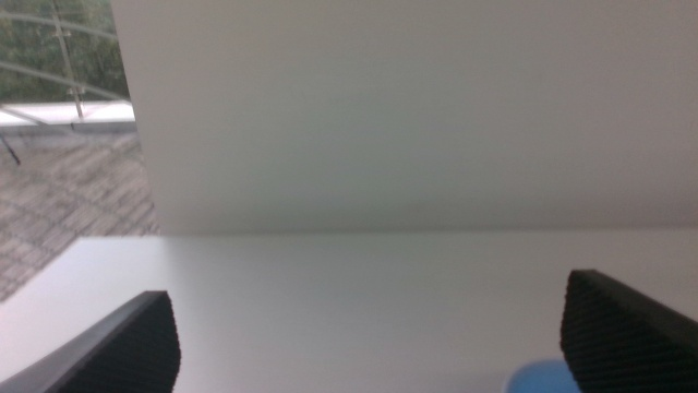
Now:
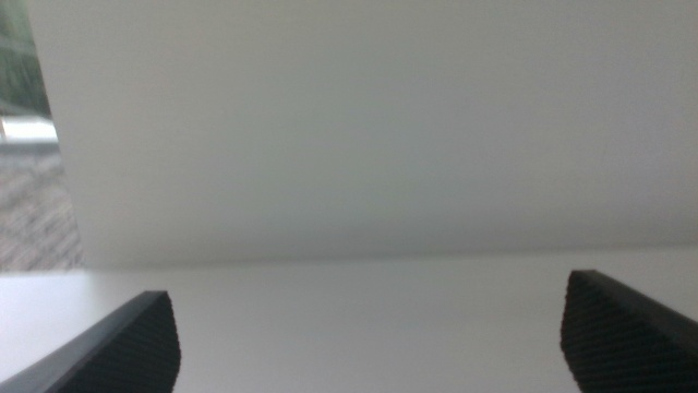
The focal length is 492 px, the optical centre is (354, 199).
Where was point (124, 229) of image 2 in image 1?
[195, 204]
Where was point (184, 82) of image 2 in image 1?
[251, 61]
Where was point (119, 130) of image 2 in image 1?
[190, 109]
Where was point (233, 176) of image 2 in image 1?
[297, 154]
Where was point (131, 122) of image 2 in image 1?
[201, 101]
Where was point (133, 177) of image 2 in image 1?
[203, 154]
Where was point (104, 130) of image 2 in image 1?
[176, 109]
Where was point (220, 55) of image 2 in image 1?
[286, 33]
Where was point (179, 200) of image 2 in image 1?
[246, 177]
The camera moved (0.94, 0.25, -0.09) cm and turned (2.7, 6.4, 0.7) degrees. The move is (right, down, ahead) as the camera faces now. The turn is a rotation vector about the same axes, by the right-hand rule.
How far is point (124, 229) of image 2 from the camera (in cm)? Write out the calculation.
Match in image 1: (195, 204)
Lens distortion: small
With the camera's turn undone = (195, 204) rotated by (-2.7, -6.4, -0.7) degrees = (132, 230)
Shift in x = 132 - 124 = 8 px, too small to triangulate
Estimated depth ≈ 64.8 cm
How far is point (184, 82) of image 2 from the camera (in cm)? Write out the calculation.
Match in image 1: (251, 61)
Lens distortion: small
With the camera's turn undone = (251, 61) rotated by (-2.7, -6.4, -0.7) degrees = (192, 84)
Shift in x = 192 - 184 = 8 px, too small to triangulate
Estimated depth ≈ 58.7 cm
